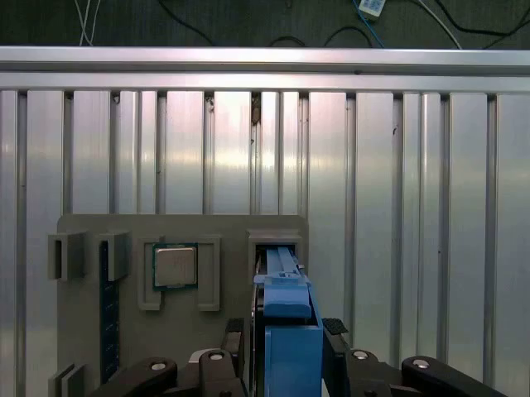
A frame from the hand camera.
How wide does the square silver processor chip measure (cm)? 3.1
